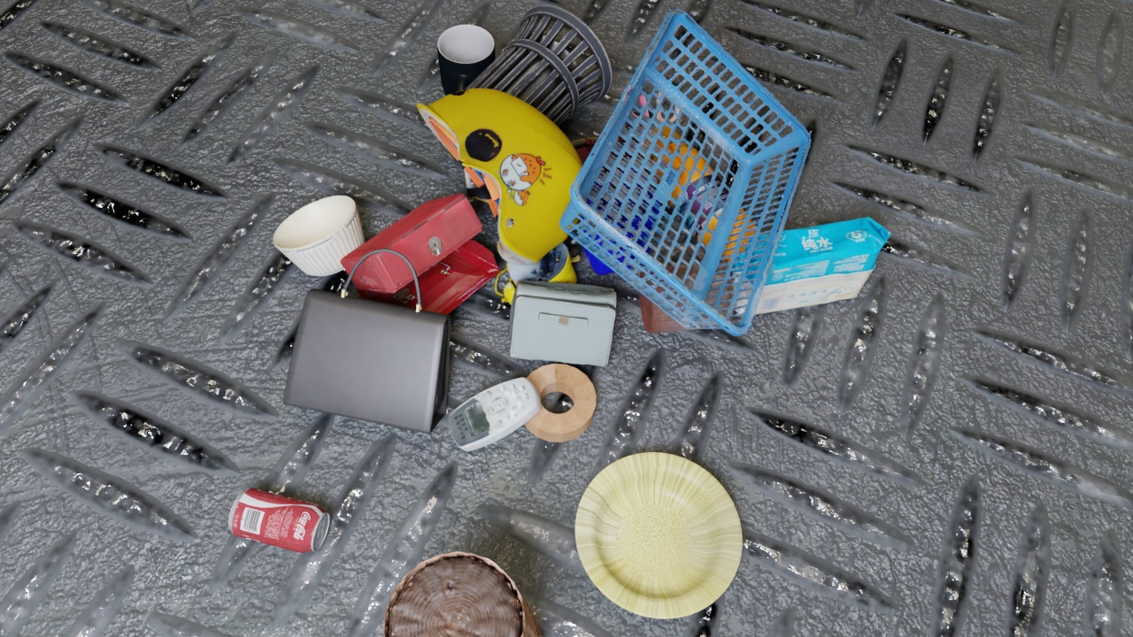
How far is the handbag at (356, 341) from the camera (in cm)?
94.5
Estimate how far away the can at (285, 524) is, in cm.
89.5
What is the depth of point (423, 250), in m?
0.967
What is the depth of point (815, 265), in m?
1.028
